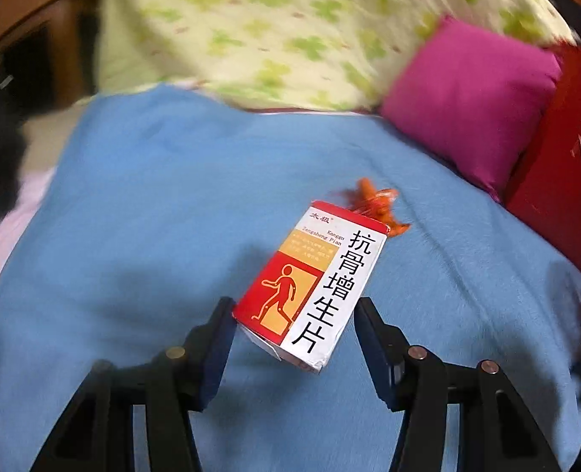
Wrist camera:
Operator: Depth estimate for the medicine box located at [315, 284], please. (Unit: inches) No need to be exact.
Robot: Depth: 5 inches.
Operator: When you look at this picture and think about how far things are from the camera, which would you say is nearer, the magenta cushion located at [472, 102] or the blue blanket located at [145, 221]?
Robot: The blue blanket sits closer.
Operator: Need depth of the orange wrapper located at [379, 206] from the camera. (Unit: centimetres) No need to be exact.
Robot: It's about 25 centimetres away.
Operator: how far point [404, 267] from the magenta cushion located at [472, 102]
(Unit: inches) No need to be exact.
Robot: I get 14 inches.
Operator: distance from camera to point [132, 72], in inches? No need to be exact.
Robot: Looks like 24 inches.
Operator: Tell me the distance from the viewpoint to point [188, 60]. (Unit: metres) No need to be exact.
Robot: I'd estimate 0.53 metres.
